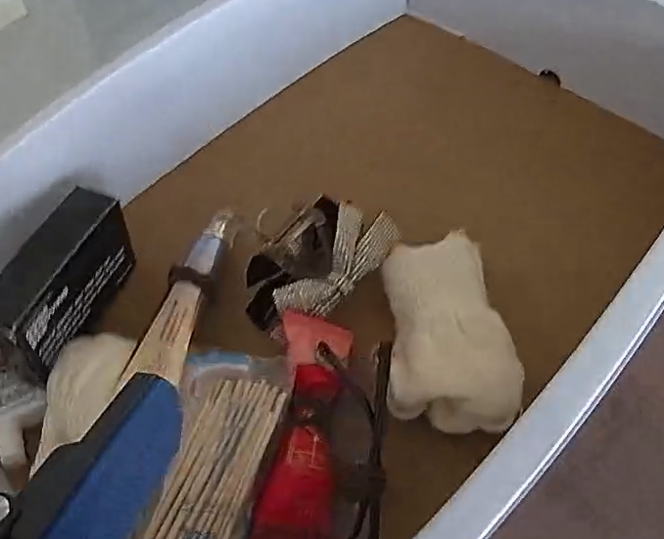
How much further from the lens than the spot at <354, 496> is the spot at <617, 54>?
About 6.0 cm.

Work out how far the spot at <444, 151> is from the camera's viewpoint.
About 36.9 cm.

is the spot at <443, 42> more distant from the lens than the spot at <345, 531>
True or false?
True.

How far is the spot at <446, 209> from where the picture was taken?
About 34.5 cm.

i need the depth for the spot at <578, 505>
About 24.7 cm.

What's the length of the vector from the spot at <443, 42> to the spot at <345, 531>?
About 34.3 cm.

